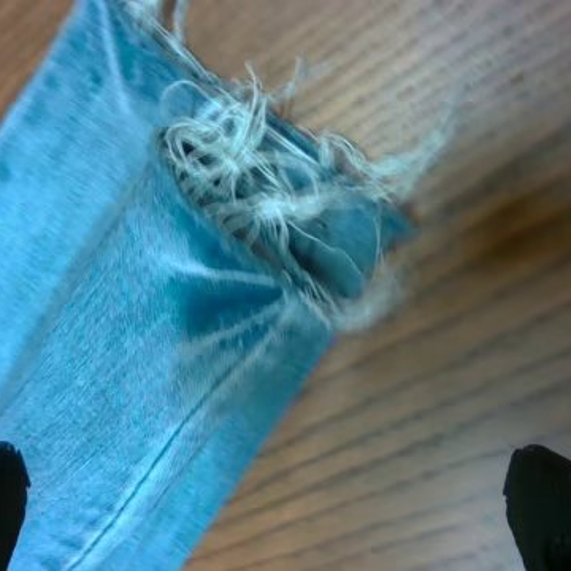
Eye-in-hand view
> Distance between end-effector fingertips and the jeans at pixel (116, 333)? A rough figure will do.
About 11 cm from the jeans.
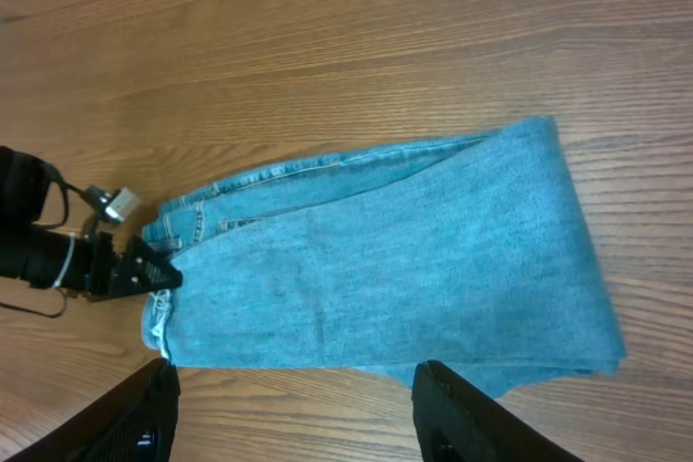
> Distance between end-effector fingertips and the jeans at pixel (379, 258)? A rough figure will do.
About 33 cm from the jeans.
